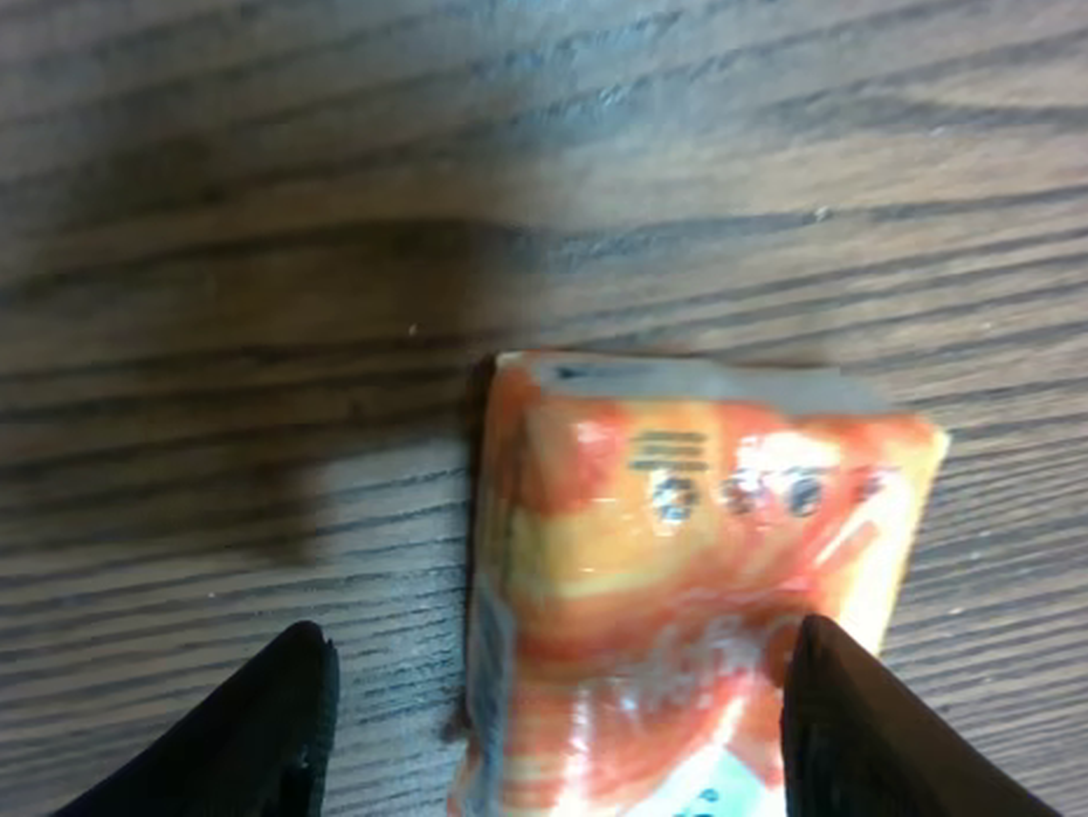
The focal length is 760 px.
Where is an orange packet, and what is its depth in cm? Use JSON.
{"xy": [705, 490], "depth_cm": 8.9}
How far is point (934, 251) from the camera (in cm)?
10.9
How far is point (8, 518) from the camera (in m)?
0.101
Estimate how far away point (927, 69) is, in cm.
10.1
